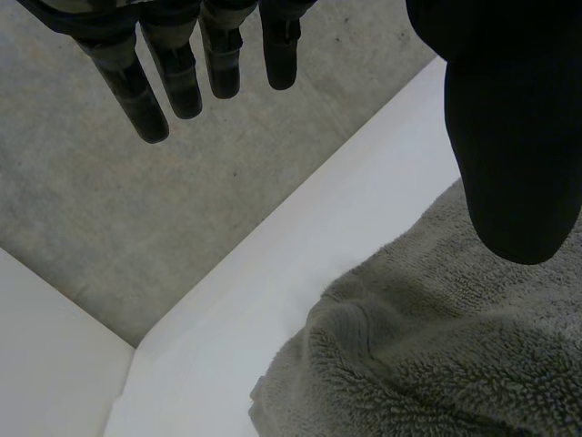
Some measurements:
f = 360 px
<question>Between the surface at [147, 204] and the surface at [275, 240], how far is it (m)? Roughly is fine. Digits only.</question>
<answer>0.25</answer>
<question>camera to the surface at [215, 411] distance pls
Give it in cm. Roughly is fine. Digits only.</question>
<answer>31</answer>
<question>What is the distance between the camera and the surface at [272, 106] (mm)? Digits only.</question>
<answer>650</answer>
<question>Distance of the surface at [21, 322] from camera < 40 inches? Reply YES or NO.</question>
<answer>YES</answer>
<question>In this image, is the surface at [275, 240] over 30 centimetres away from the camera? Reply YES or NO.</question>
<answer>YES</answer>
